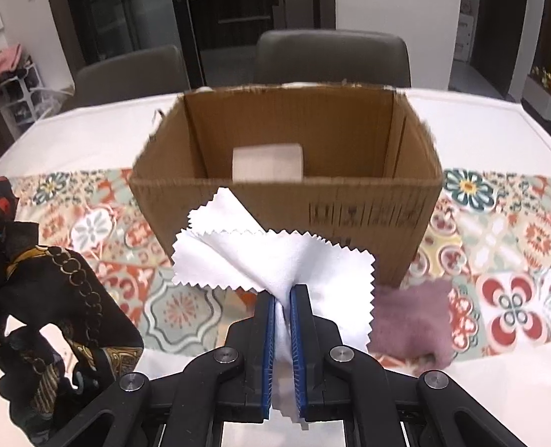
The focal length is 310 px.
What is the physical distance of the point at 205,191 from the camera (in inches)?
8.29

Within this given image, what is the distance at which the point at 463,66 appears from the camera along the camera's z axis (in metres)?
2.718

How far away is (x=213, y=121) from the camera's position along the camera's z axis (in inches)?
13.00

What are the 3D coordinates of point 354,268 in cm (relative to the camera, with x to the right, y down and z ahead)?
(3.7, 2.1, 14.1)

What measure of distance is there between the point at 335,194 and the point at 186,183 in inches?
4.01

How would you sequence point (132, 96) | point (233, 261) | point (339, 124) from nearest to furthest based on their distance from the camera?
1. point (233, 261)
2. point (339, 124)
3. point (132, 96)

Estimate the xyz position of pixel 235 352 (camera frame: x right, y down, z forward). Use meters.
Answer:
(-0.011, 0.034, 0.076)

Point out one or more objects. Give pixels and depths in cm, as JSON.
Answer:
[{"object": "mauve fuzzy cloth", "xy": [414, 320], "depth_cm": 26.3}, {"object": "open cardboard box", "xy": [291, 190], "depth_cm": 20.0}, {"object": "white zigzag-edged cloth", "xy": [272, 260], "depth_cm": 11.9}]

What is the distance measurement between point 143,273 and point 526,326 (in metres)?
0.451

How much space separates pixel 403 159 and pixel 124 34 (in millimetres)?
1835

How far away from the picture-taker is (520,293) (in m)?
0.271

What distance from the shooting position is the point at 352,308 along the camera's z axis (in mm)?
134

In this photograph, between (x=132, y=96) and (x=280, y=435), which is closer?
(x=280, y=435)

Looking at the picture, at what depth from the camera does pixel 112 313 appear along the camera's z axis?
0.163 m

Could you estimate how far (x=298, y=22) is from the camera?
1362mm

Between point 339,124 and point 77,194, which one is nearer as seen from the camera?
point 339,124

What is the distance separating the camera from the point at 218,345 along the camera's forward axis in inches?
11.06

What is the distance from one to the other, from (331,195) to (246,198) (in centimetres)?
5.8
